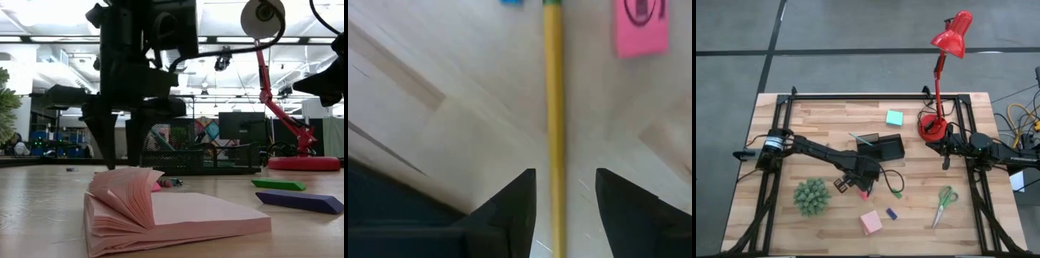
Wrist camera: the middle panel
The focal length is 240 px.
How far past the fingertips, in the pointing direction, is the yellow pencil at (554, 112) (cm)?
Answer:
0.8
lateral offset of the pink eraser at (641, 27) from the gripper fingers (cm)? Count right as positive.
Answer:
2.7
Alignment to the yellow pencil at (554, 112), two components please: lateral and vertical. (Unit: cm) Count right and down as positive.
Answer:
(-0.6, -2.9)
